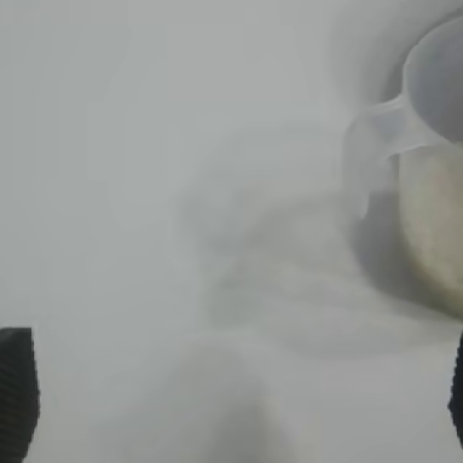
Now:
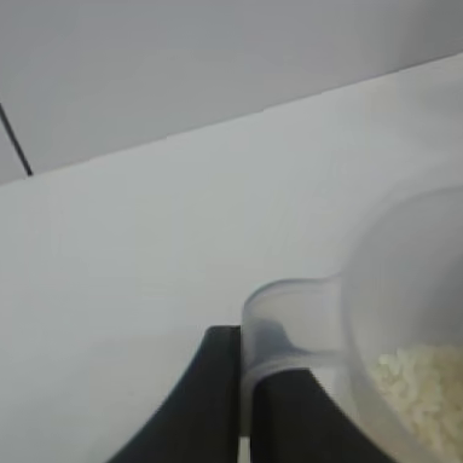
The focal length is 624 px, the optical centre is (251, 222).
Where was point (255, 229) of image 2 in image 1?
[257, 1]
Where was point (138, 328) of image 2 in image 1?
[155, 75]
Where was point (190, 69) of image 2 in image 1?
out of view
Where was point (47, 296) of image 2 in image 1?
[72, 53]
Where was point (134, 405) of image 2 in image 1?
[155, 127]
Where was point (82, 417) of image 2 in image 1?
[112, 136]
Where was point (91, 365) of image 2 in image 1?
[116, 101]
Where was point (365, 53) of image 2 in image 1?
out of view
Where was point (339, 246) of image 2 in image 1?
[331, 14]
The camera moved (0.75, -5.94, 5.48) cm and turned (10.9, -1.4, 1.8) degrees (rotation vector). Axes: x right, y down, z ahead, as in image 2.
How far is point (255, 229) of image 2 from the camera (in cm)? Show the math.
Same point in image 1: (257, 1)
Lens distortion: small
Corrected for the turn = (257, 1) rotated by (-10.9, 1.4, -1.8) degrees = (267, 127)
Shift in y = 127 - 229 = -102 px
Pixels from centre = 127 - 222 = -95 px
Depth = (focal length * move down - pixels from centre * move ahead) / shift = (624 * (-5.94) - (-95) * 5.48) / (-102) = (-3706.56 - (-520.6)) / (-102) = -3185.96 / (-102) = 31.2 cm
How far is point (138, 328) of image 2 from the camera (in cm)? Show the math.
Same point in image 1: (155, 75)
Lens distortion: small
Corrected for the turn = (155, 75) rotated by (-10.9, 1.4, -1.8) degrees = (170, 199)
Shift in y = 199 - 328 = -129 px
Pixels from centre = 199 - 222 = -23 px
Depth = (focal length * move down - pixels from centre * move ahead) / shift = (624 * (-5.94) - (-23) * 5.48) / (-129) = (-3706.56 - (-126.04)) / (-129) = -3580.52 / (-129) = 27.8 cm
